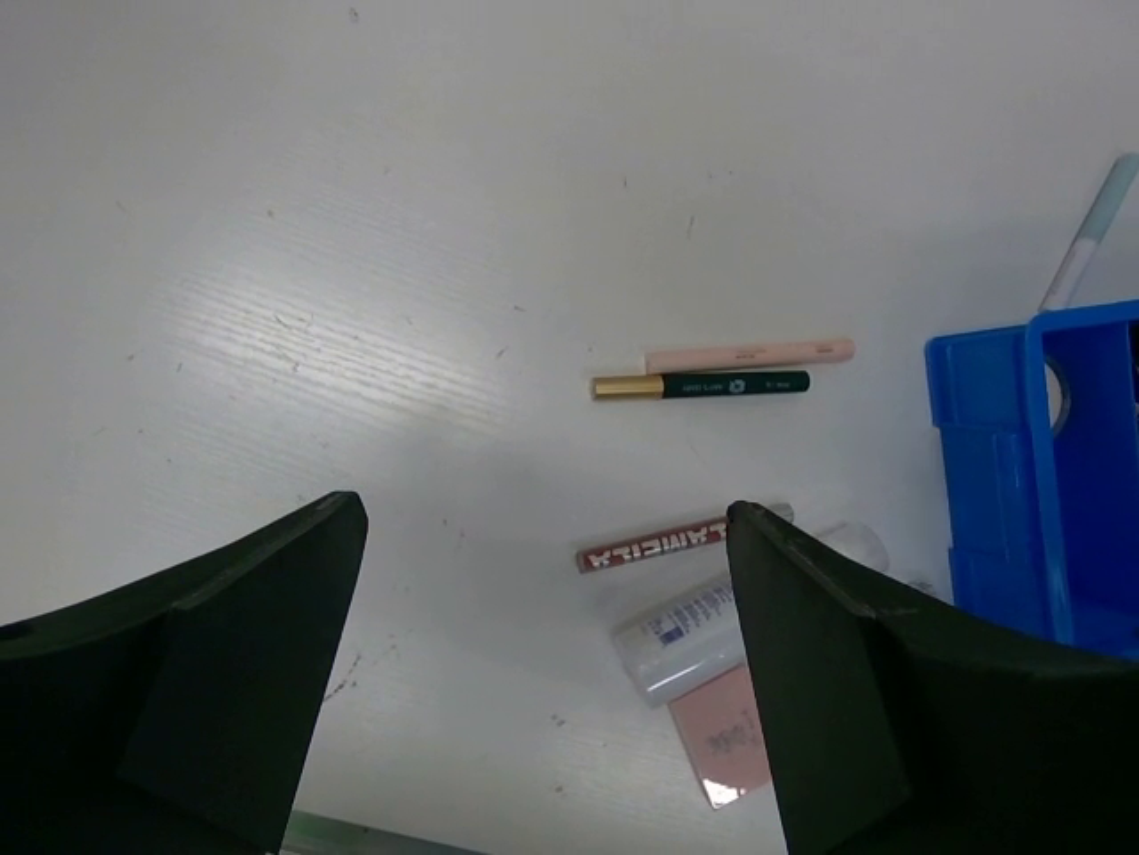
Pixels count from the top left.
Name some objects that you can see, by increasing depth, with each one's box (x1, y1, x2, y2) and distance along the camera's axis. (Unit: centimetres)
- blue plastic bin: [925, 301, 1139, 657], 36.4 cm
- clear plastic bottle: [614, 522, 888, 707], 37.0 cm
- dark green cosmetic pencil: [593, 370, 810, 401], 39.5 cm
- pink pen: [644, 338, 854, 374], 41.8 cm
- light blue pen: [1039, 153, 1139, 312], 45.9 cm

